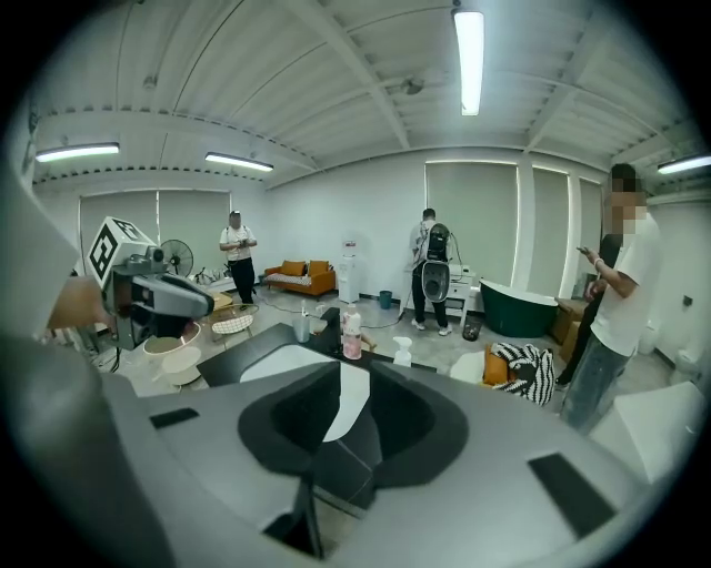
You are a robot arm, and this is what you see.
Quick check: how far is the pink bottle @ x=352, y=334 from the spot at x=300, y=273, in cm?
Just about 343.1cm.
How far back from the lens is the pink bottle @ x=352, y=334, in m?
Estimated at 0.566m.
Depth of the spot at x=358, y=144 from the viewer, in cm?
I'd estimate 243.5cm.
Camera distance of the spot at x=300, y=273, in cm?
375.5cm or so.
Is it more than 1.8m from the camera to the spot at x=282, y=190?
yes
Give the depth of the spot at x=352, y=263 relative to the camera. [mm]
Roughly 2986mm.
